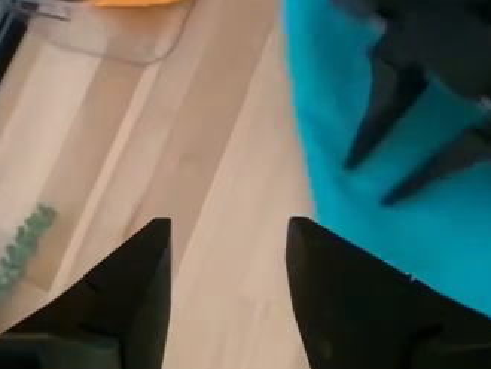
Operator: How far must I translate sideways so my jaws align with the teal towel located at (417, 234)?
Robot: That's 13.5 centimeters to the right.
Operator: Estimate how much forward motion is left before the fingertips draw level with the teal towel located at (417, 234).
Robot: Approx. 16.9 centimeters.
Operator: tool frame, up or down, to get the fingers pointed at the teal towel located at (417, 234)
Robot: You'd move down.
